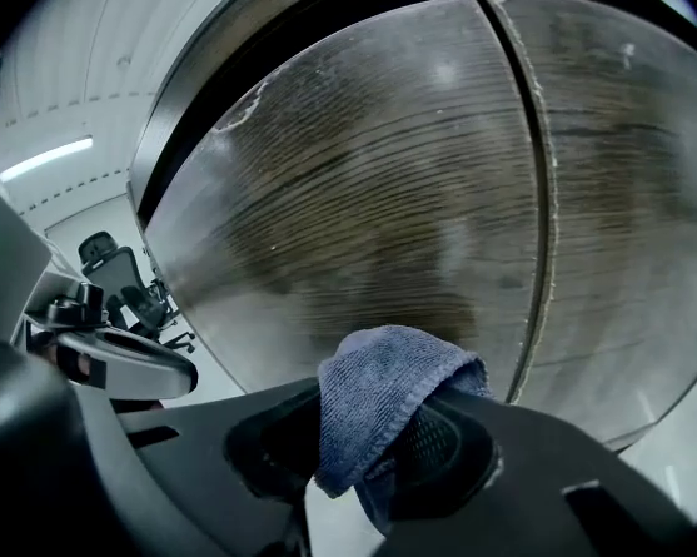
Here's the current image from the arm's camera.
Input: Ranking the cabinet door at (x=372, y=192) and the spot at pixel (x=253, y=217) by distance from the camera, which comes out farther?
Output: spot at pixel (x=253, y=217)
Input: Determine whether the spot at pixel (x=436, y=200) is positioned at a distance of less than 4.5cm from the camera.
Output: No
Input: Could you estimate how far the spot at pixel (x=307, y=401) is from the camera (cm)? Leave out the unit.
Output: 7.0
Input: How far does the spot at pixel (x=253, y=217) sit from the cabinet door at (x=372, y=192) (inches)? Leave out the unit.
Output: 2.8
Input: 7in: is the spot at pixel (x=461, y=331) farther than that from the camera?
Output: No
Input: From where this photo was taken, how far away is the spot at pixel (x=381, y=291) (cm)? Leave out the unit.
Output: 9.8
